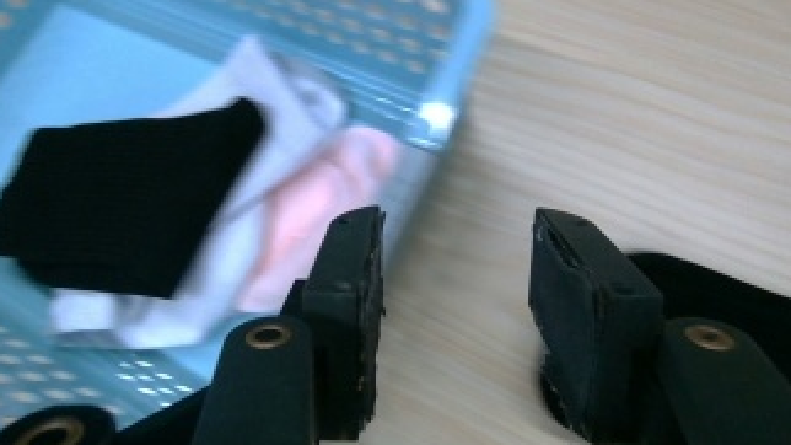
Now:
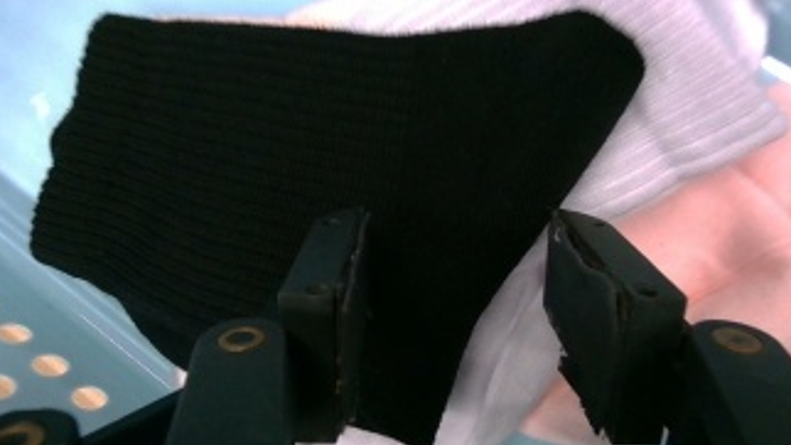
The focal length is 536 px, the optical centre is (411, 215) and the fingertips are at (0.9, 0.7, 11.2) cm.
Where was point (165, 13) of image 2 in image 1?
[70, 124]
